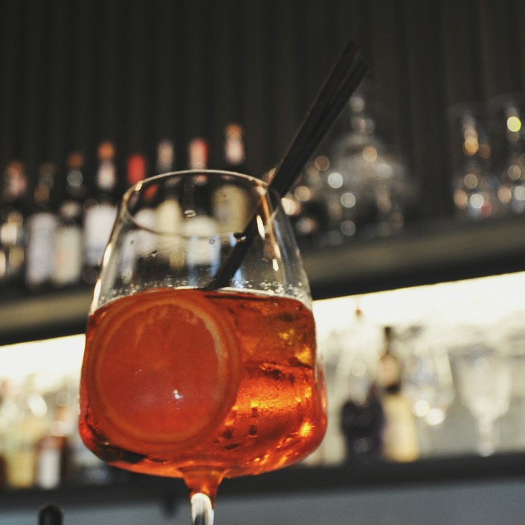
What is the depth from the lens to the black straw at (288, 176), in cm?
63.7
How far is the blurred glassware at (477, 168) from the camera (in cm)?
220.9
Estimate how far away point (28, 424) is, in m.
2.629
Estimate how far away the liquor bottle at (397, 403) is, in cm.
217.0
